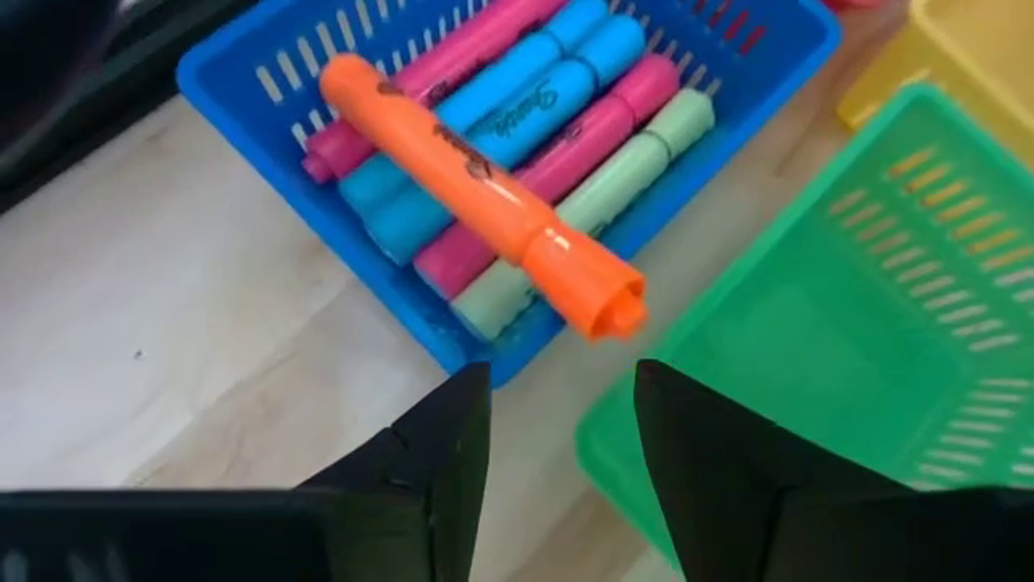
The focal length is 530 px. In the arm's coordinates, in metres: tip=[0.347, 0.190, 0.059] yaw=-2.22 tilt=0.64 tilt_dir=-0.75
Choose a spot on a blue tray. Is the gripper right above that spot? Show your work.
Blue tray: at (259, 65)
Going straight down, the gripper lands at: (537, 411)
Offset right in the picture ≈ -0.081 m
Offset up in the picture ≈ 0.089 m
Picture right, in the arm's axes = (cos(yaw), sin(yaw)) = (cos(-2.22), sin(-2.22)) = (-0.605, -0.797)
Picture up, in the arm's axes = (-sin(yaw), cos(yaw)) = (0.797, -0.605)
Move = offset right × picture right + offset up × picture up = -0.081 × (-0.605, -0.797) + 0.089 × (0.797, -0.605) = (0.120, 0.011) m
Goal = tip + move = (0.347, 0.190) + (0.120, 0.011) = (0.467, 0.201) m
Length of the move = √(0.120² + 0.011²) = 0.121 m
Lined up (within 0.02 m)? 0.121 ≥ 0.02, so no
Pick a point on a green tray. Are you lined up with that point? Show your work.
Green tray: at (840, 324)
Going straight down, the gripper lands at: (537, 411)
Offset right in the picture ≈ 0.114 m
Offset up in the picture ≈ 0.031 m
Picture right, in the arm's axes = (cos(yaw), sin(yaw)) = (cos(-2.22), sin(-2.22)) = (-0.605, -0.797)
Picture up, in the arm's axes = (-sin(yaw), cos(yaw)) = (0.797, -0.605)
Move = offset right × picture right + offset up × picture up = 0.114 × (-0.605, -0.797) + 0.031 × (0.797, -0.605) = (-0.044, -0.110) m
Goal = tip + move = (0.347, 0.190) + (-0.044, -0.110) = (0.303, 0.080) m
Length of the move = √((-0.044)² + (-0.110)²) = 0.118 m
Lined up (within 0.02 m)? 0.118 ≥ 0.02, so no
